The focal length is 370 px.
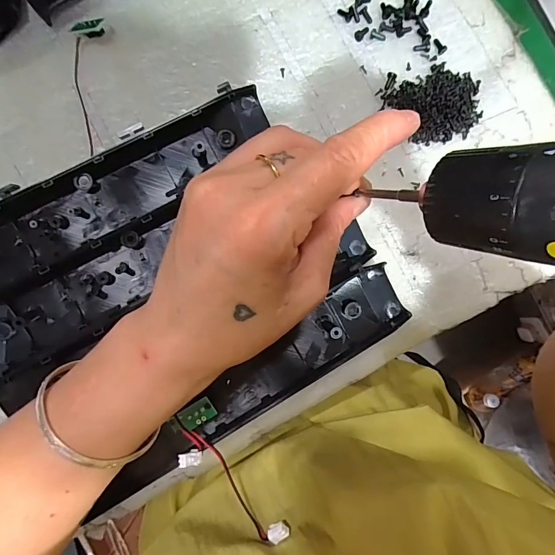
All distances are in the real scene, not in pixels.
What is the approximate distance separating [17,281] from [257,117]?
20.6 centimetres

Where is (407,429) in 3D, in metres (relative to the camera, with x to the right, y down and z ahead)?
(0.098, 0.114, 0.281)

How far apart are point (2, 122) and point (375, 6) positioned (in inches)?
11.62

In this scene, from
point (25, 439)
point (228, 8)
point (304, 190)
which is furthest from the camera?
point (228, 8)

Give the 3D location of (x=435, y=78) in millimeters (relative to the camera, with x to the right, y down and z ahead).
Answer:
(126, -158, 297)

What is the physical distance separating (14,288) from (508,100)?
401 mm

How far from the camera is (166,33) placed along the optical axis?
0.285 m

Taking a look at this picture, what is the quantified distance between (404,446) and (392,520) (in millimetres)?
125

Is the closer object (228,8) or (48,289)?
(48,289)

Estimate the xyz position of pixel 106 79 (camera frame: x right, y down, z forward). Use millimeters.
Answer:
(-127, -147, 278)

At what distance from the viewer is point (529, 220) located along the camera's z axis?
0.329ft

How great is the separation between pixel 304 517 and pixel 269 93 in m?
0.288

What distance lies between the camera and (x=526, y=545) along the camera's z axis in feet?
0.447

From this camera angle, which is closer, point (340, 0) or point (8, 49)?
point (8, 49)

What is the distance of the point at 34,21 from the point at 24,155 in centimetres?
9.6

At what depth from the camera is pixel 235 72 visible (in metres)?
0.288

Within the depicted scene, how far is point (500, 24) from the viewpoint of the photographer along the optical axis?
30.6cm

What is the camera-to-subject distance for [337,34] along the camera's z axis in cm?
29.6

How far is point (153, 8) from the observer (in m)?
0.285

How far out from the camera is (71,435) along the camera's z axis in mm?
157

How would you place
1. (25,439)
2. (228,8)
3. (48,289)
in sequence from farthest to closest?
(228,8) → (48,289) → (25,439)

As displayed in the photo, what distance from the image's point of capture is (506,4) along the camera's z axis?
320 mm

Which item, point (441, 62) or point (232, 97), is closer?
point (232, 97)
